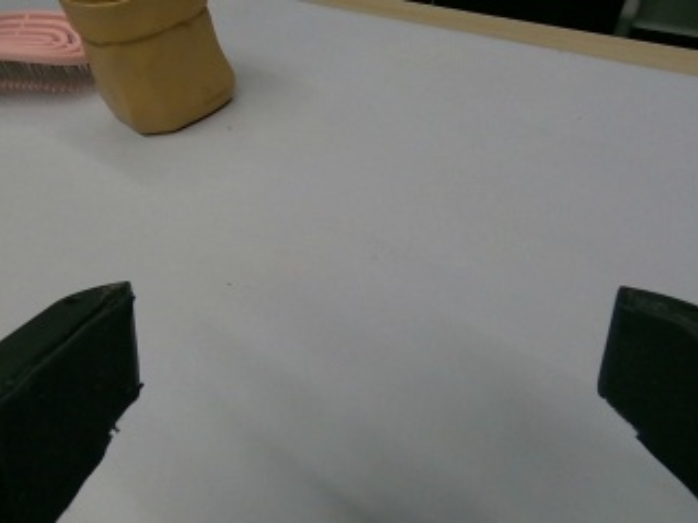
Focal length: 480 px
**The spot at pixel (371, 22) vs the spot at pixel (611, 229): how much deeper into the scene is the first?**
That's about 17.7 cm.

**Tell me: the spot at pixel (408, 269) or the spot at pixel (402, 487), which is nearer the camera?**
The spot at pixel (402, 487) is nearer.

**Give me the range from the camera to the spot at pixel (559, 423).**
Approximately 15.7 cm.

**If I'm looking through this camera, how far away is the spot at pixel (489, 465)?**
The camera is 14.8 cm from the spot at pixel (489, 465).

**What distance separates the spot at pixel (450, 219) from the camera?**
The spot at pixel (450, 219) sits about 22.5 cm away.

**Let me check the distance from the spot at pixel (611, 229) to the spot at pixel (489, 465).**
Somewhere around 12.6 cm.

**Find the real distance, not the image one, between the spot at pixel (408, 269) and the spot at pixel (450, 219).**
About 3.8 cm, straight-line.

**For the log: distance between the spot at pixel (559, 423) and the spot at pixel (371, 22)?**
The distance is about 34.8 cm.

